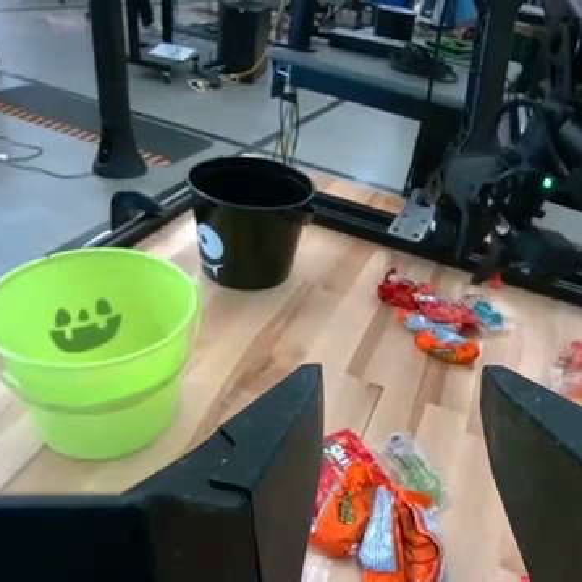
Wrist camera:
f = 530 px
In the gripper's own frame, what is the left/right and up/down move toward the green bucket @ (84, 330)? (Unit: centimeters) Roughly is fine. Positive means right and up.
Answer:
[-25, -13]
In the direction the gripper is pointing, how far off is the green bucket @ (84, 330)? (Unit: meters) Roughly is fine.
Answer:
0.33
